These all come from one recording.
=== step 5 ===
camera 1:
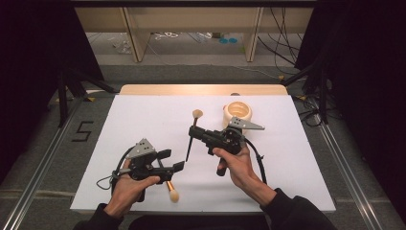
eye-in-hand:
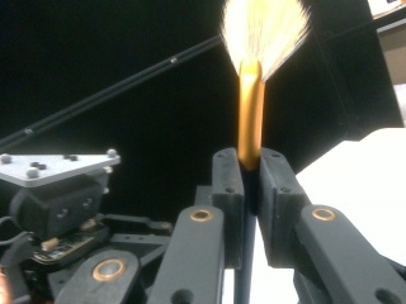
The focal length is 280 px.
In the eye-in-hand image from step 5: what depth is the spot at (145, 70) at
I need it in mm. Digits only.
1140

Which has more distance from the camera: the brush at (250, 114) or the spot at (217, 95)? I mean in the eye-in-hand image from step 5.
spot at (217, 95)

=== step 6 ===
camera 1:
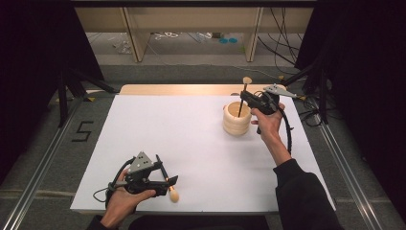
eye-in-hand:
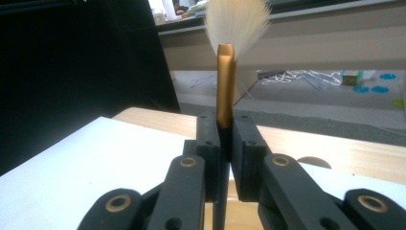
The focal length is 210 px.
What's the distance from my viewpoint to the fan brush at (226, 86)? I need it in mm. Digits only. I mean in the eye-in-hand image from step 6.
95

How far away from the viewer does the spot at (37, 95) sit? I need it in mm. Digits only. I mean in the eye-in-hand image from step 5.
1030

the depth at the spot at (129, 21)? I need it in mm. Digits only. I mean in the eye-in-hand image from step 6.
1239

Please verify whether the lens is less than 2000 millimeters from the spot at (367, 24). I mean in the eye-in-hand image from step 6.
Yes

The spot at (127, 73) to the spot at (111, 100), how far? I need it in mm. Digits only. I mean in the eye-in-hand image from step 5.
130

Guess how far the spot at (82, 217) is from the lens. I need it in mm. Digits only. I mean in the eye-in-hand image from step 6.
293

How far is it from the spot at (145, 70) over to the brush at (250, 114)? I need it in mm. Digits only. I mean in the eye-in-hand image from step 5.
1123

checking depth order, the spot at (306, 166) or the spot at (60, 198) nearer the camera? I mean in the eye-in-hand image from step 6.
spot at (306, 166)

